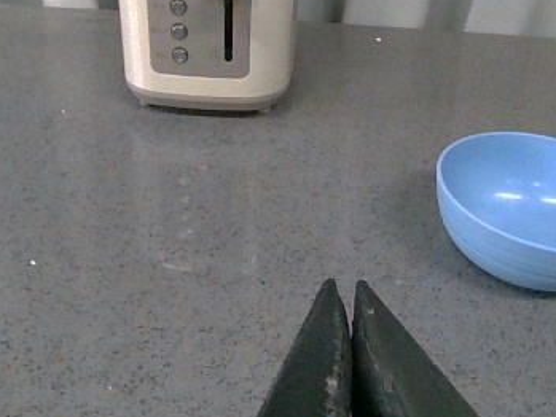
- depth of the spot at pixel (147,416): 310 mm.
- the blue bowl near (547,209) → the spot at pixel (174,307) length: 264 mm.
- Distance (the spot at pixel (528,255), the spot at pixel (555,88)): 373 mm.
- the spot at pixel (32,13) camera depth: 788 mm.
- the spot at pixel (528,255) depth value: 349 mm.
